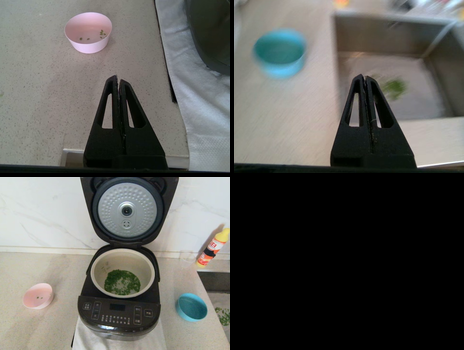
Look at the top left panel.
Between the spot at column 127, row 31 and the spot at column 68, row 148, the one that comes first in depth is the spot at column 68, row 148.
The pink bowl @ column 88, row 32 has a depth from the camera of 44.8 cm.
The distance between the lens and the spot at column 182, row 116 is 33.0 cm.
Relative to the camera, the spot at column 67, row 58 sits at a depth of 40.4 cm.
